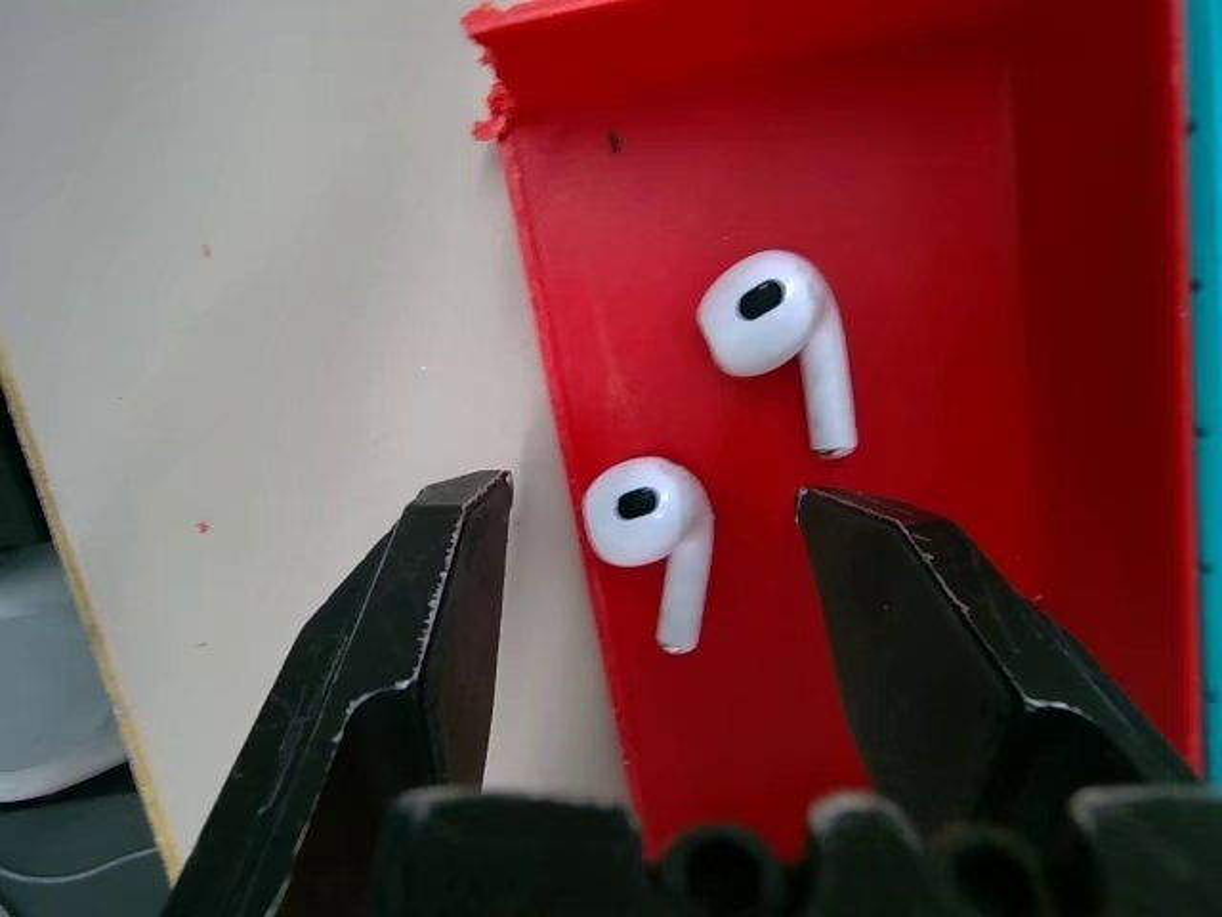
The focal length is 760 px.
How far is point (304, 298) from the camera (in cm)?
11.3
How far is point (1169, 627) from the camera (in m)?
0.085
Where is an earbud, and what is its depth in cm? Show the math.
Pixel: (766, 314)
Edges: (720, 275), (850, 390)
Span in the image = √((850 - 720)² + (390 - 275)²) = 174 px
Real span ≈ 2.4 cm
Depth = focal length × real span / span in the image = 760 × 2.4 / 174 = 10.5 cm
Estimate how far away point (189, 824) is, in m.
0.131
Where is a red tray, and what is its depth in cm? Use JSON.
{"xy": [969, 161], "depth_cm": 10.2}
